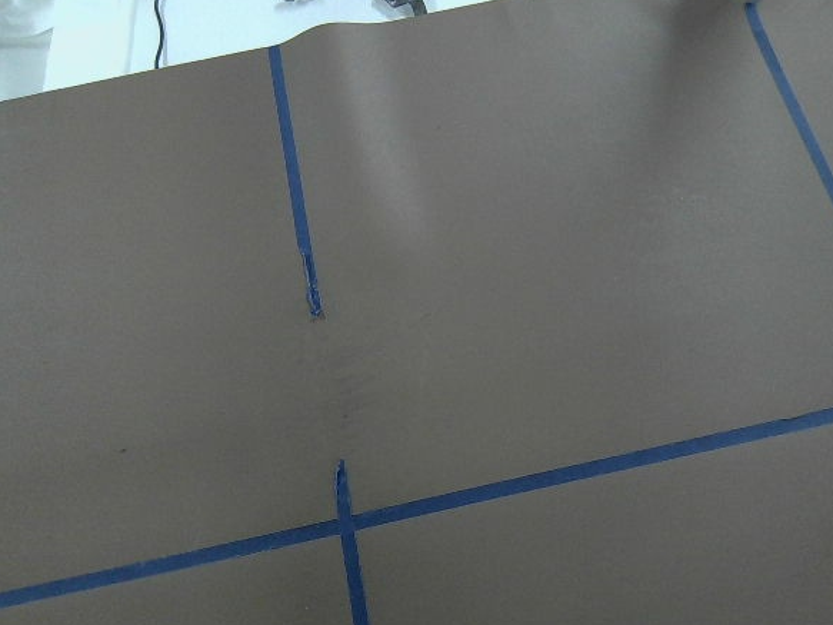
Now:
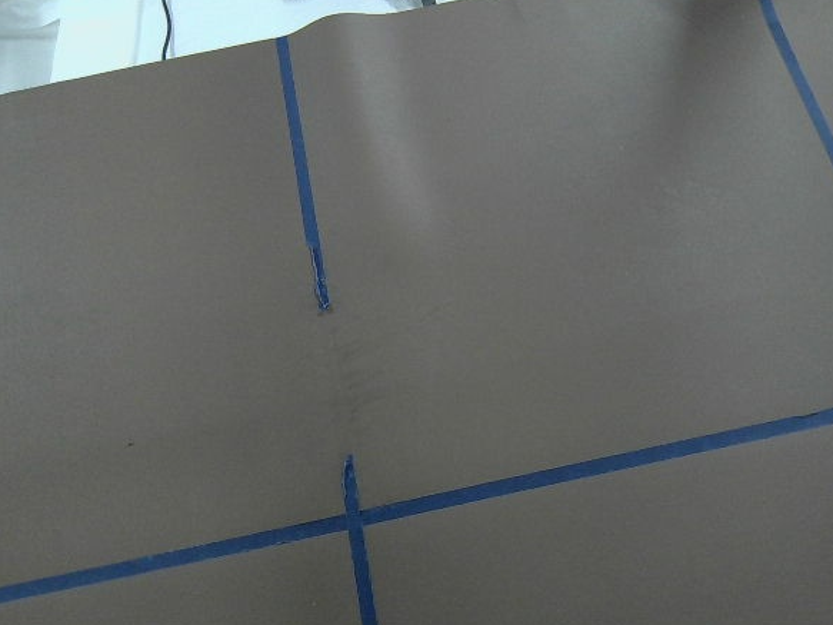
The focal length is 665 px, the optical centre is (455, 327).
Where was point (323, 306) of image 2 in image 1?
[315, 313]
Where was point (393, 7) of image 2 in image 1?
[385, 16]
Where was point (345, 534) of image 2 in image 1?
[337, 538]
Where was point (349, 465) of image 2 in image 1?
[341, 470]
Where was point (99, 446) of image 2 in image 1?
[92, 453]
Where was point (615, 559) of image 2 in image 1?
[604, 562]
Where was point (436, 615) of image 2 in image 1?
[428, 619]
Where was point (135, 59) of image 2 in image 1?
[127, 67]
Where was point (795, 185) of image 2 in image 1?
[780, 191]
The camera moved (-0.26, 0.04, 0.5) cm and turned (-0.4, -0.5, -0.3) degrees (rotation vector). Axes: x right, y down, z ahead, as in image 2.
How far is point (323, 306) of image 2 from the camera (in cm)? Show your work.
Same point in image 1: (315, 313)
Lens distortion: small
Corrected for the turn = (315, 313) rotated by (0.4, 0.5, 0.3) degrees = (321, 308)
Disparity in x = 321 − 323 = -2 px, too small to triangulate
Depth by eye ≈ 48.4 cm
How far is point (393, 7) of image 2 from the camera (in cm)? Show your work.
Same point in image 1: (385, 16)
Lens distortion: small
Corrected for the turn = (385, 16) rotated by (0.4, 0.5, 0.3) degrees = (392, 10)
Disparity in y = 10 − 7 = 3 px, too small to triangulate
Depth by eye ≈ 68.3 cm
